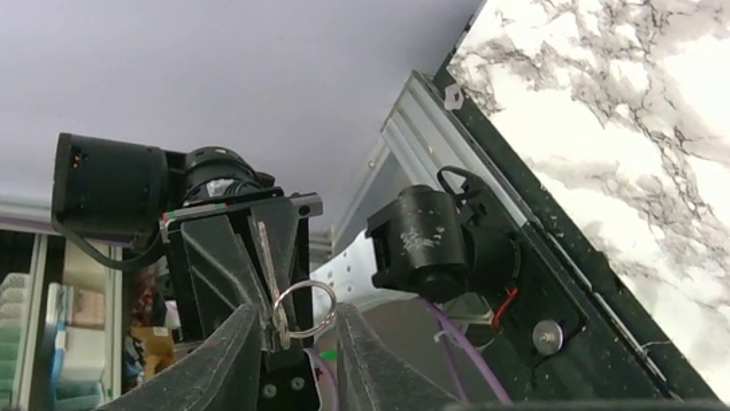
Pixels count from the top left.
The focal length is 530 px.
To grasp the slim silvery-grey metal key at (x=266, y=261), the jaws have to slide left.
The photo places the slim silvery-grey metal key at (x=266, y=261) at a depth of 0.213 m.
